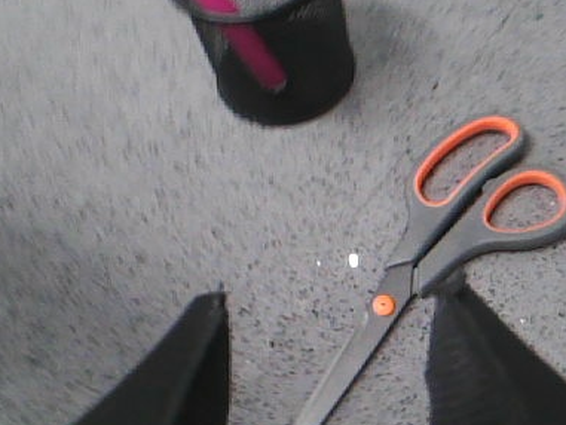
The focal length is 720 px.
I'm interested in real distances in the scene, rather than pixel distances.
Input: how far between pixel (x=406, y=361) and pixel (x=91, y=88)
No need to be exact.
Output: 248 mm.
Input: What's the distance from my viewpoint to pixel (x=91, y=88)? No need to be exact.
Output: 445 mm.
Input: Need depth of pixel (x=186, y=220) from the camera. No need to be exact.
Output: 392 mm.
Input: Which of pixel (x=406, y=361) and pixel (x=257, y=128) is at the front, depth-wise?
Output: Pixel (x=406, y=361).
Input: Which of pixel (x=528, y=424) and pixel (x=131, y=256) is at the front, depth-wise?
Output: Pixel (x=528, y=424).
Input: the depth at pixel (x=109, y=113)? No need to be exact.
Output: 434 mm.
